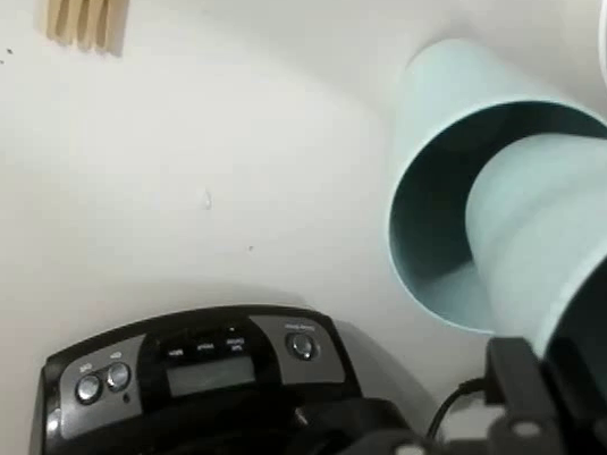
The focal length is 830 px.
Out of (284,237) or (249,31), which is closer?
(249,31)

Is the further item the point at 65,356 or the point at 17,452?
the point at 17,452

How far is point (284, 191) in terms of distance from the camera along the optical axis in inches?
15.29

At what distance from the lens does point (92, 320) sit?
38.5 cm

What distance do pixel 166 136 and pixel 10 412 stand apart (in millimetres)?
149

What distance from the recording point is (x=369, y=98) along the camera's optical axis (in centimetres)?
38.0

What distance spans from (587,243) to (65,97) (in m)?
0.24

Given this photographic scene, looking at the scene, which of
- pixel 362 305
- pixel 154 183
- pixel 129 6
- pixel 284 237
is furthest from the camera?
pixel 362 305

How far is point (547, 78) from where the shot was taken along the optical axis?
404mm

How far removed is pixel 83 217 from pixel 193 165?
0.05 metres

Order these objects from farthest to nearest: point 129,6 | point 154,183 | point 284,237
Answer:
point 284,237, point 154,183, point 129,6

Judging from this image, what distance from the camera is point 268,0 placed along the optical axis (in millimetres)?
346

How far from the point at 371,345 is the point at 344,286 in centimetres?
4.6

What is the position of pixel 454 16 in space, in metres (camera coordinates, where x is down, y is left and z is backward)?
(-0.093, -0.068, -0.375)

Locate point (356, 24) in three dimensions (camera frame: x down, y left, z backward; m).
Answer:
(-0.086, -0.023, -0.362)

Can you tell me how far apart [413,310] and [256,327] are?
0.344 ft

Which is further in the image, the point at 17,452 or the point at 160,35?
the point at 17,452

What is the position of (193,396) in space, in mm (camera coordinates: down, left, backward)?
(72, 46, -355)

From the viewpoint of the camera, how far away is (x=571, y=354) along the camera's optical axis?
0.502 ft

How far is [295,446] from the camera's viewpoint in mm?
351

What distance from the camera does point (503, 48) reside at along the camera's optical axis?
0.39m

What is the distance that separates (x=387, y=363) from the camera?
1.507 feet

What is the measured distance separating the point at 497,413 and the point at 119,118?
0.25 m
